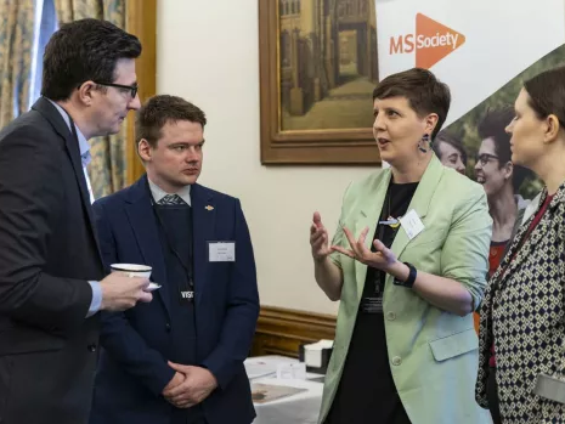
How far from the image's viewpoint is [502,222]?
10.7 ft

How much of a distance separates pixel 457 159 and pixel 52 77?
5.49ft

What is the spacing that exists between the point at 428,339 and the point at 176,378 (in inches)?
28.4

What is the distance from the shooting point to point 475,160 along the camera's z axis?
3.34m

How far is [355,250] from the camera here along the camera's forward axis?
238 centimetres

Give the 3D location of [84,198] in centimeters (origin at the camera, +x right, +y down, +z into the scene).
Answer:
(-45, -3, 213)

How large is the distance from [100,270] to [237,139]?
267cm

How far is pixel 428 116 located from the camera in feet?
8.60

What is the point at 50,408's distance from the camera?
2082 millimetres

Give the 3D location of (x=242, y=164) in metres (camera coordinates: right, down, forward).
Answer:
(-0.21, -0.24, 4.79)

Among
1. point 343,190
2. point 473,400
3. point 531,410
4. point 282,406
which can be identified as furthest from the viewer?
point 343,190

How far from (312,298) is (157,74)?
5.68 feet

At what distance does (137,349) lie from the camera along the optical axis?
2633 millimetres

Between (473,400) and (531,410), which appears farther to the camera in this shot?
(473,400)

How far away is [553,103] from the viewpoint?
200 cm

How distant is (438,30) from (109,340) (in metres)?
1.68

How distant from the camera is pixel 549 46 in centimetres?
310

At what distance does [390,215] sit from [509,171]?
817 millimetres

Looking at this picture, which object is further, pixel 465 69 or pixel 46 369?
pixel 465 69

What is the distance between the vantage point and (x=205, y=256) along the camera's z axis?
278 cm

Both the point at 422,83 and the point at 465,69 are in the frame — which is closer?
the point at 422,83

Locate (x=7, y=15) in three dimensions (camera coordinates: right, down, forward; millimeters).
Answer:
(-1946, -1395, 6591)

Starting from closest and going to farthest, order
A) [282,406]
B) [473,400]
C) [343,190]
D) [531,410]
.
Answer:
[531,410] < [473,400] < [282,406] < [343,190]
